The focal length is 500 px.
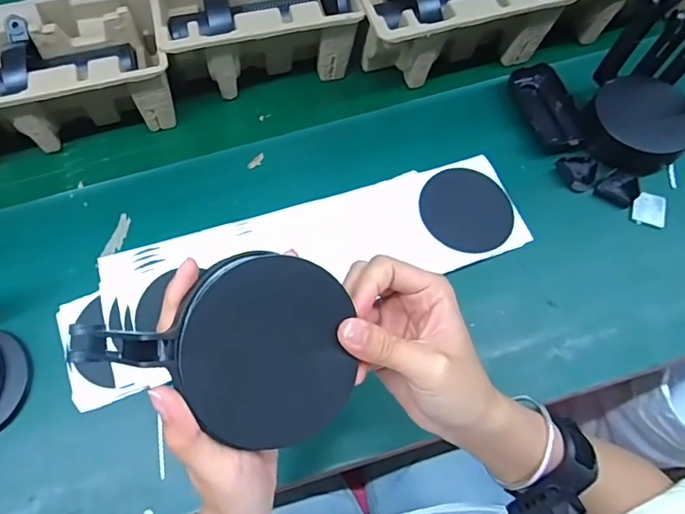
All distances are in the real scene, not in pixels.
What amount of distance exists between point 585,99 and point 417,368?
45.6cm

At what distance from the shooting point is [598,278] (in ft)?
1.728

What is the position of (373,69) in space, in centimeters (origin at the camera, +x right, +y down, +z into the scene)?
(3.6, -23.3, 61.1)

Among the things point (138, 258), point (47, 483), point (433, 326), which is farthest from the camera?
point (138, 258)

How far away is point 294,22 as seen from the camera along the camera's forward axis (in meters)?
0.512

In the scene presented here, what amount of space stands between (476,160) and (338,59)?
0.648ft

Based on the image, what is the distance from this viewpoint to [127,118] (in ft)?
1.938

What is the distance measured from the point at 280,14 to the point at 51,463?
1.605 ft

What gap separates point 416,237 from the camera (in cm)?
51.5

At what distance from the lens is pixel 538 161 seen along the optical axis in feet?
1.867

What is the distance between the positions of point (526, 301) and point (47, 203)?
0.513 meters

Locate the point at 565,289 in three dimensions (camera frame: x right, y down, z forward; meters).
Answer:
(0.210, 0.028, 0.517)

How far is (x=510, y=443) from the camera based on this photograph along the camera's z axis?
12.84 inches

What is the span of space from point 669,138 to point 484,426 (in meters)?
0.420

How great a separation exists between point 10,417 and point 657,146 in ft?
2.254

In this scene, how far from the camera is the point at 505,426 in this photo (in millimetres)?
318

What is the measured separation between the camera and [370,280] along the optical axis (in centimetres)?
28.5

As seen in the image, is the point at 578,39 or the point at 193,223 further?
the point at 578,39

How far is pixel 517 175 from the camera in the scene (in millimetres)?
555

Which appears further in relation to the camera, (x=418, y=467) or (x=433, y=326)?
(x=418, y=467)

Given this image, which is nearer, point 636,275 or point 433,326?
point 433,326

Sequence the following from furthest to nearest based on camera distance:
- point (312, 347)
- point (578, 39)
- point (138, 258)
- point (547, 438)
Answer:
point (578, 39)
point (138, 258)
point (547, 438)
point (312, 347)

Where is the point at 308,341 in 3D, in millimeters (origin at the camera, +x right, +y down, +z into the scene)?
(-19, 43, 267)
